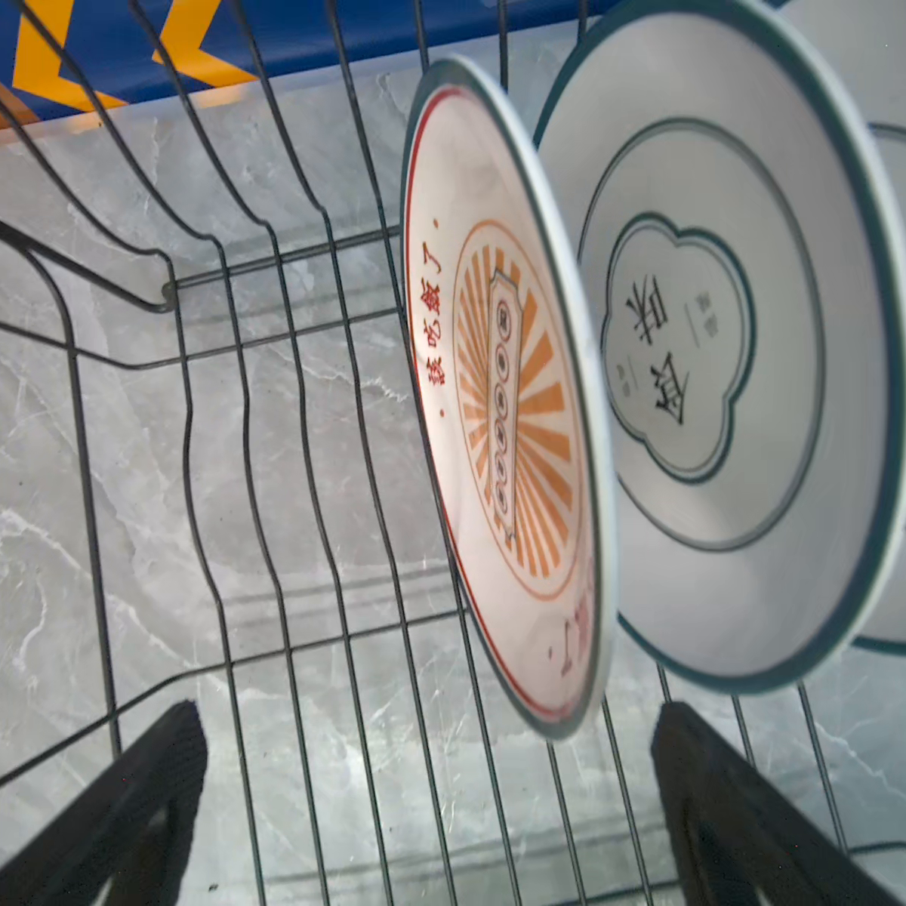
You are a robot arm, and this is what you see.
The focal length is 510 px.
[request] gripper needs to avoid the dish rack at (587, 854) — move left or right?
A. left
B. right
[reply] A. left
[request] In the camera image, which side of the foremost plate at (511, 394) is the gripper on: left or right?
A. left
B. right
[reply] A. left
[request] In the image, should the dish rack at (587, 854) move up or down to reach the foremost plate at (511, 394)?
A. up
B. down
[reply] A. up
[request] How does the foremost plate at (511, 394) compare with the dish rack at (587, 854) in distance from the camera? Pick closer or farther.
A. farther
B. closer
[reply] B. closer
